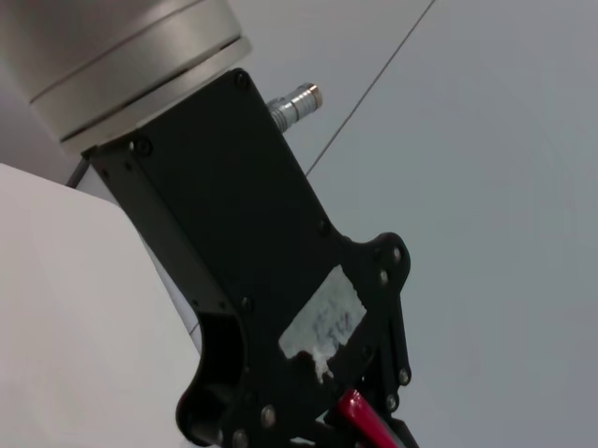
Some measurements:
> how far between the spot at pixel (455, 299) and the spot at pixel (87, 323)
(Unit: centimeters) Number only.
32.9
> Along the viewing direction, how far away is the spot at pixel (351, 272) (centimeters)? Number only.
16.7
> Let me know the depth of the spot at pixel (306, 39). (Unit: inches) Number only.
23.7
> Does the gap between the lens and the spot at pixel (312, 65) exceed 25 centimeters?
Yep
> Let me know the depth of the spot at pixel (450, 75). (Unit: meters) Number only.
0.520
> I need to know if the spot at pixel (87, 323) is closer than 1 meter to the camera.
Yep
